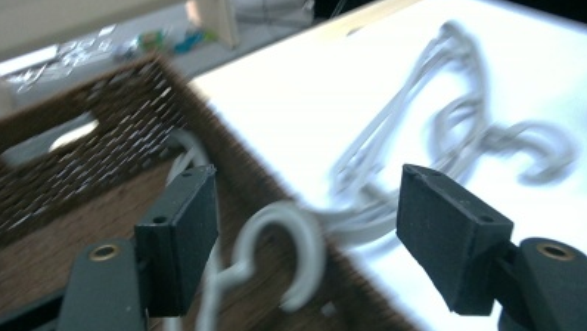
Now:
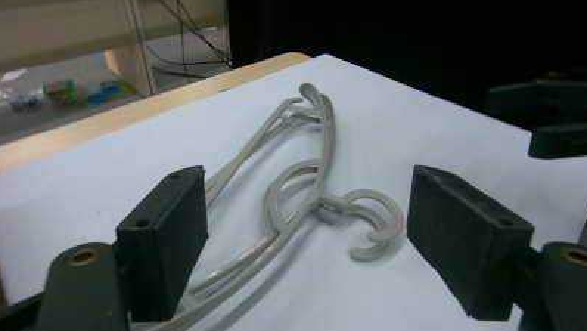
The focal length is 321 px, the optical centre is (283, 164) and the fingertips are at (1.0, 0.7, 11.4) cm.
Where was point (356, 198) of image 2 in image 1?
[524, 128]
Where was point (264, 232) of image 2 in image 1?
[438, 154]
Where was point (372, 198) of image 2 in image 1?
[540, 128]
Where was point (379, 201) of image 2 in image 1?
[548, 130]
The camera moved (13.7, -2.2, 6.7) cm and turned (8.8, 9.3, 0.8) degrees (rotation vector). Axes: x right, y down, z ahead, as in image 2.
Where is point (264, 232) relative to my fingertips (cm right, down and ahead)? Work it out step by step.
Same point in image 1: (438, 154)
Lens distortion: small
Corrected for the turn = (438, 154) rotated by (-8.8, -9.3, -0.8) degrees = (379, 201)
Parallax in x = 379 - 264 = 115 px
Pixels from centre = 379 - 283 = 96 px
Depth = (focal length * move right - pixels from centre * move ahead) / parallax = (321 * 13.7 - 96 * 6.7) / 115 = (4397.7 - 643.2) / 115 = 3754.5 / 115 = 32.6 cm
Right of the camera = (x - centre x) * depth / focal length = (264 - 283) * 32.6 / 321 = -1.9 cm
Down from the camera = (y - centre y) * depth / focal length = (232 - 164) * 32.6 / 321 = 6.9 cm
From the fingertips = (right, down, depth) - fingertips = (-1.9, 6.9, 32.6) - (1.0, 0.7, 11.4) = (-2.9, 6.2, 21.2) cm
Is that point where the fingertips would close? no
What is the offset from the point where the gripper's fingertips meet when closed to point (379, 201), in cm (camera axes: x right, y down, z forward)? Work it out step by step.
Same point in image 1: (548, 130)
Lens distortion: small
Corrected for the turn = (548, 130) rotated by (-8.8, -9.3, -0.8) degrees = (469, 178)
Parallax in x = 469 - 379 = 90 px
Pixels from centre = 469 - 283 = 186 px
Depth = (focal length * move right - pixels from centre * move ahead) / parallax = (321 * 13.7 - 186 * 6.7) / 90 = (4397.7 - 1246.2) / 90 = 3151.5 / 90 = 35.0 cm
Right of the camera = (x - centre x) * depth / focal length = (379 - 283) * 35.0 / 321 = 10.5 cm
Down from the camera = (y - centre y) * depth / focal length = (201 - 164) * 35.0 / 321 = 4.0 cm
From the fingertips = (right, down, depth) - fingertips = (10.5, 4.0, 35.0) - (1.0, 0.7, 11.4) = (9.5, 3.3, 23.6) cm
Is that point where the fingertips would close? no
